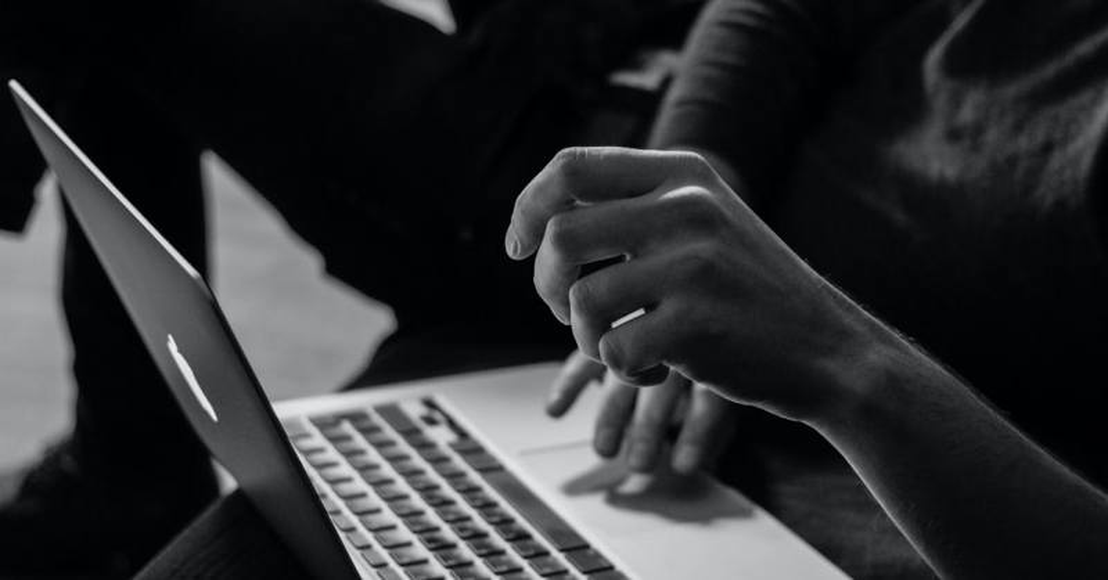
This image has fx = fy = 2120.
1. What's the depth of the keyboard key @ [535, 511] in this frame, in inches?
51.7
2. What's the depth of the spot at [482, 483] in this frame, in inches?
52.9
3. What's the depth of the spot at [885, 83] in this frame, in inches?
63.7
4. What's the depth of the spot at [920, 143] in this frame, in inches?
60.4
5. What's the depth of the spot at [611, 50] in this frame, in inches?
70.5
